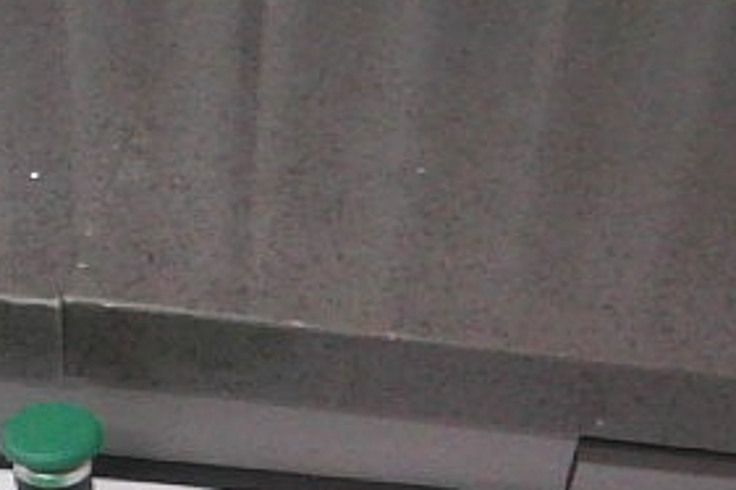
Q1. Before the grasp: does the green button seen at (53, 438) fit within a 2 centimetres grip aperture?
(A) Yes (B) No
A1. (B) No

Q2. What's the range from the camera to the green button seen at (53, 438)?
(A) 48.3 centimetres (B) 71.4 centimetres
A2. (A) 48.3 centimetres

